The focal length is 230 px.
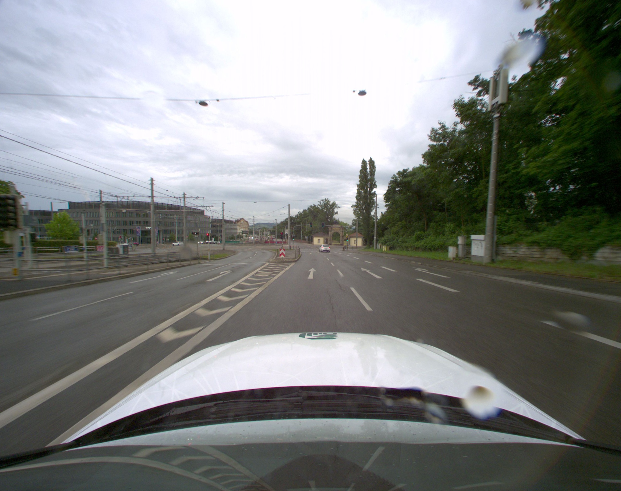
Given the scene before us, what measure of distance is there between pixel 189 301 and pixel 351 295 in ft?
15.5

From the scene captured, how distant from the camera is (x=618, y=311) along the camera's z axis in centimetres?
514

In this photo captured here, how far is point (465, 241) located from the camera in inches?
737

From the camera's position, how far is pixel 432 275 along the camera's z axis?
11.5m

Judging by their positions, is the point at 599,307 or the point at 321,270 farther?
the point at 321,270

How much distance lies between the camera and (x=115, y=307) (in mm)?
6160

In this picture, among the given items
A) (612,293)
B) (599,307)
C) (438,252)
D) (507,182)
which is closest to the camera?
(599,307)

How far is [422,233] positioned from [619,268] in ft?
65.7

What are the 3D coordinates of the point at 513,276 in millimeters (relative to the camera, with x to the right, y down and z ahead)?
(8334, 1332, 9744)

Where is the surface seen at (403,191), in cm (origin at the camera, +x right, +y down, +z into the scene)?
(1171, -680, 3061)

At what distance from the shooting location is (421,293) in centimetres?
713

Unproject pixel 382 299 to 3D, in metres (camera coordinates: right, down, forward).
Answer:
(1.91, 1.55, 6.54)

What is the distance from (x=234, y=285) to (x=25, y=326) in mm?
5272

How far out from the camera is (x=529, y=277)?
9421mm

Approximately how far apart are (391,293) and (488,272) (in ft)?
23.3

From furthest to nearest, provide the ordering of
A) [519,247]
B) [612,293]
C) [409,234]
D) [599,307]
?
[409,234] > [519,247] > [612,293] > [599,307]

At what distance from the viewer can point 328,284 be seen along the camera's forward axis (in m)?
9.02

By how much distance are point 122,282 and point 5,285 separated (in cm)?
343

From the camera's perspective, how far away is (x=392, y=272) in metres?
12.9

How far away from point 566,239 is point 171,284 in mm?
18228

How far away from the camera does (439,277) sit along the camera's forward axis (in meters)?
10.7

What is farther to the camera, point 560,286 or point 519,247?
point 519,247

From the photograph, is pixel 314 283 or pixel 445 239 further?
pixel 445 239
